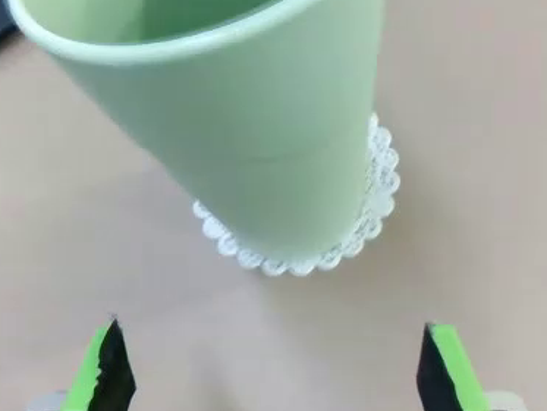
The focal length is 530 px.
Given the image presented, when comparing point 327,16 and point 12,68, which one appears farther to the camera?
point 12,68

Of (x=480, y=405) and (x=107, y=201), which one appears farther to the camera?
(x=107, y=201)

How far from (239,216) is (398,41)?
0.15 m

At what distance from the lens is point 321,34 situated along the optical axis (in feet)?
0.31

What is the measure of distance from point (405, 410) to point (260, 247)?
0.297ft

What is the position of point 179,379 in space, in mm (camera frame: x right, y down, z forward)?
(-41, 77, 223)

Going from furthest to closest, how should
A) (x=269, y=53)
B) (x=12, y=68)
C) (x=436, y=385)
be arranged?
(x=12, y=68) → (x=436, y=385) → (x=269, y=53)

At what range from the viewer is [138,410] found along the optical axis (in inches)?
8.69

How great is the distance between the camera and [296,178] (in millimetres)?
146

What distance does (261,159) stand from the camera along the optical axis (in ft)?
0.42

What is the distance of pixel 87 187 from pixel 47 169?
0.102 ft

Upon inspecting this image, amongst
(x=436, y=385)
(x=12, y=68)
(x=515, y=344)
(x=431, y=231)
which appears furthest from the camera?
(x=12, y=68)

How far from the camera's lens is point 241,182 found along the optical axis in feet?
0.46

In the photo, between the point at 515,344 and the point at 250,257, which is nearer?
the point at 515,344

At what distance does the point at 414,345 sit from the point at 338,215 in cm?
6.7

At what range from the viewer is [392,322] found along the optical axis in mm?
217

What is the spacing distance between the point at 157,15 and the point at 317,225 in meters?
0.09

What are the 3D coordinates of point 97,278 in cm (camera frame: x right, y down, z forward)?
(-8.5, 3.6, 24.7)

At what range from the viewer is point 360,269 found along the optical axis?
0.748ft

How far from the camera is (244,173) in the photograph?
0.14 meters

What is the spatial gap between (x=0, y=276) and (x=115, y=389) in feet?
0.57

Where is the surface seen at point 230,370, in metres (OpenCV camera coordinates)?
(-0.018, 0.071, 0.221)

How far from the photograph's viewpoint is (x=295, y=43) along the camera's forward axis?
0.298 feet
